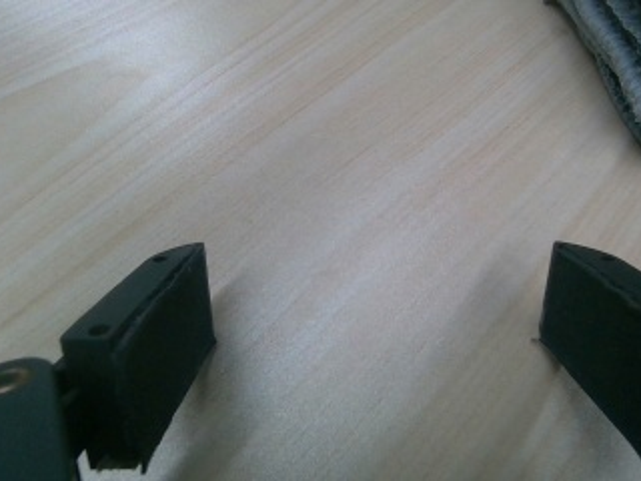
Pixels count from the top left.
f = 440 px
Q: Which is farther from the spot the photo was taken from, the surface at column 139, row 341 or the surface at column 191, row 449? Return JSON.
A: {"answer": "surface at column 191, row 449"}
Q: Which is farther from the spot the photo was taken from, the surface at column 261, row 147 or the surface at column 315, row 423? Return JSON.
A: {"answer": "surface at column 261, row 147"}
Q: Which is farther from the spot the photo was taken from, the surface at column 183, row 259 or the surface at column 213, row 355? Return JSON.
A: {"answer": "surface at column 213, row 355"}
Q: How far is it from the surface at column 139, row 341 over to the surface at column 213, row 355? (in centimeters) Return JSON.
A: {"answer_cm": 4.0}
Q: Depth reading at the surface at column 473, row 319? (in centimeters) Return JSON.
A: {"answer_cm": 10.3}
